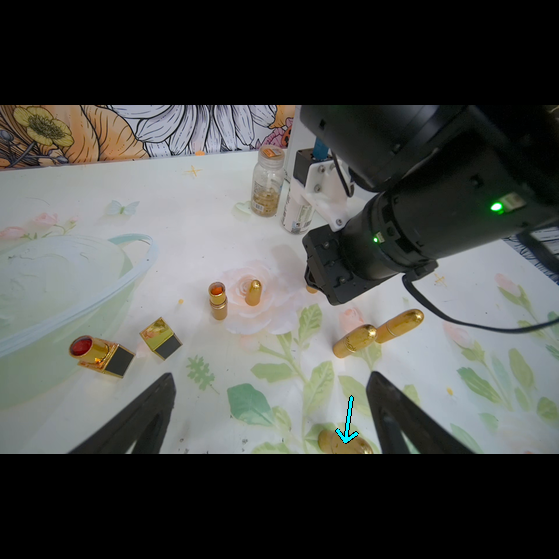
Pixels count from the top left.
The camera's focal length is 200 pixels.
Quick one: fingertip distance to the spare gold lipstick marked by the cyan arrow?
Around 10.9cm.
